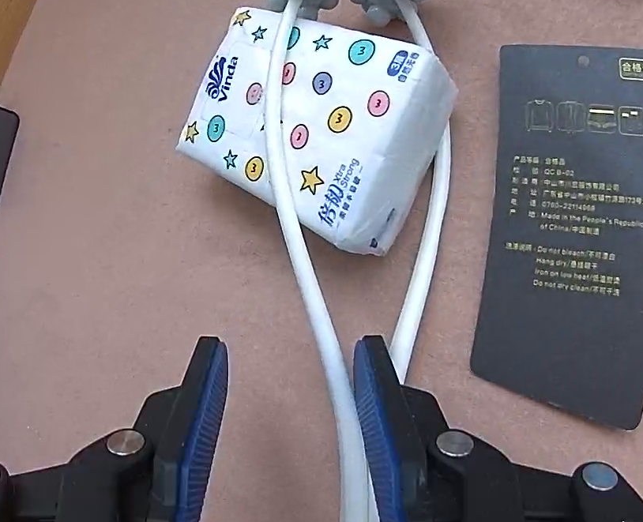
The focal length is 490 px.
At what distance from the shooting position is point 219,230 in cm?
16.8

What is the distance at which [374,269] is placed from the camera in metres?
0.139

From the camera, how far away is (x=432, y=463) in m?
0.078

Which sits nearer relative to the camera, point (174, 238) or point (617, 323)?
point (617, 323)

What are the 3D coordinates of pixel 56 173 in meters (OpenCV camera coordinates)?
(-0.139, -0.044, 0.226)

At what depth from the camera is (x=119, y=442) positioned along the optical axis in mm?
76

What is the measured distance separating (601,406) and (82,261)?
0.209 meters

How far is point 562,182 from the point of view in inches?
4.51

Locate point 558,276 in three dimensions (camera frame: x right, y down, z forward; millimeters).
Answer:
(60, 5, 113)

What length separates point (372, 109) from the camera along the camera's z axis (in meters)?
0.113

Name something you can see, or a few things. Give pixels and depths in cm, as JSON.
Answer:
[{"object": "white two-pronged massager", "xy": [313, 293], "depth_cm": 11.9}, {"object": "tissue pack", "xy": [318, 132], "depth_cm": 12.0}]

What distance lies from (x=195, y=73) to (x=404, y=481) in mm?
170

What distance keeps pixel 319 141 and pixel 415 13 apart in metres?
0.053

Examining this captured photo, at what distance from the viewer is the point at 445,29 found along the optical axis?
135 millimetres

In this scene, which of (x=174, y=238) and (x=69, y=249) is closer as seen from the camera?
(x=174, y=238)

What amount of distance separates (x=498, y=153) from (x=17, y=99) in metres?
0.297

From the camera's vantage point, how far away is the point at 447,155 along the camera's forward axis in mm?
129

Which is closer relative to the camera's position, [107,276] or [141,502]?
[141,502]
